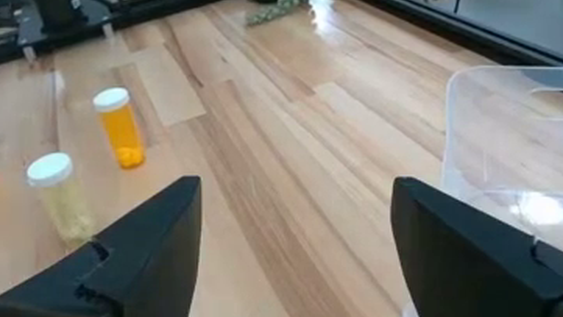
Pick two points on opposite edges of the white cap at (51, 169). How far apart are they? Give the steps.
Physical size ≈ 2.6 cm
Edges: (28, 177), (71, 163)
Size in the image = √((71 − 28)² + (177 − 163)²) = 45 px
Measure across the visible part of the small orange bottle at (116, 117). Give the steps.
Physical size ≈ 6.6 cm
Edges: (108, 89), (130, 167)
Size in the image = √((130 − 108)² + (167 − 89)²) = 81 px
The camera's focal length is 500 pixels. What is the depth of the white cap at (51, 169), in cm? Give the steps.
Distance = focal length × physical size / size in the image = 500 × 2.6 / 45 = 28.9 cm
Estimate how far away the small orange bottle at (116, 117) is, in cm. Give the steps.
Distance = focal length × physical size / size in the image = 500 × 6.6 / 81 = 40.7 cm
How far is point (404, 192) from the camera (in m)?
0.098
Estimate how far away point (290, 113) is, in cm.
43.5
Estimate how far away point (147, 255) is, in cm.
6.8
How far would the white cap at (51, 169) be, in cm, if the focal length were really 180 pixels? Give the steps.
Distance = focal length × physical size / size in the image = 180 × 2.6 / 45 = 10.4 cm
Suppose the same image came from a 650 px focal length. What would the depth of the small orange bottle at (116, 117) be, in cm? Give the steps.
Distance = focal length × physical size / size in the image = 650 × 6.6 / 81 = 53.0 cm
